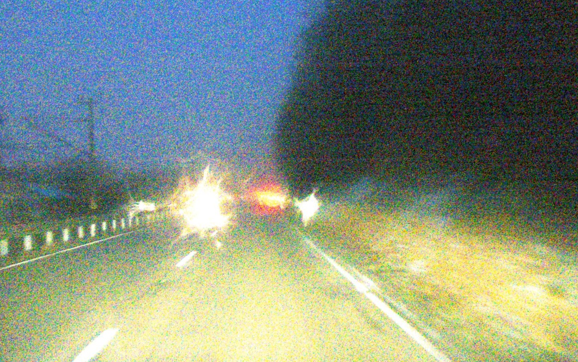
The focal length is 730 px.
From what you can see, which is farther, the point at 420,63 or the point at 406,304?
the point at 420,63

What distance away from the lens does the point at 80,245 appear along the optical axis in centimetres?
2193

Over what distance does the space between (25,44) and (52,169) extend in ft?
8.80

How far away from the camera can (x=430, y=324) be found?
8.82m

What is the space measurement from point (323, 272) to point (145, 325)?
677cm

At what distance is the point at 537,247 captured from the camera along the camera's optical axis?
9.95m

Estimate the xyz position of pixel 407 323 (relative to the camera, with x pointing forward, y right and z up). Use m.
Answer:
(9.05, 1.45, -1.67)

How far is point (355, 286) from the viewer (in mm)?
13003

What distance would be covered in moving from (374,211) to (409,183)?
5.86ft

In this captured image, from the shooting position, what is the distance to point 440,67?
23037 mm

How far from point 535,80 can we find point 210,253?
29.4ft

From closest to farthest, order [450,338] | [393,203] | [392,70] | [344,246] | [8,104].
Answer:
1. [450,338]
2. [8,104]
3. [344,246]
4. [393,203]
5. [392,70]

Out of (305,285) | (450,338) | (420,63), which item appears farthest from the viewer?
(420,63)

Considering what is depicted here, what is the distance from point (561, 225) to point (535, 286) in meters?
1.36

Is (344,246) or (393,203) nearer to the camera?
(344,246)

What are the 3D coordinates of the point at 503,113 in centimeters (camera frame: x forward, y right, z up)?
(1632, 470, 141)

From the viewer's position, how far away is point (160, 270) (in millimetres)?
14586

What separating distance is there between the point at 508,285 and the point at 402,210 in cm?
1224

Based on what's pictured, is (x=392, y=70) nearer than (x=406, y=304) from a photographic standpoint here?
No

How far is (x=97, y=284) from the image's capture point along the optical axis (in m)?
12.4

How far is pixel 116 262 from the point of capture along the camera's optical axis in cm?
1686

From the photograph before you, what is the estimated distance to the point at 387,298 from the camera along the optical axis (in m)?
11.1

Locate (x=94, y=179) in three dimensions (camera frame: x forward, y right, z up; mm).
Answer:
(38612, -10341, 49)
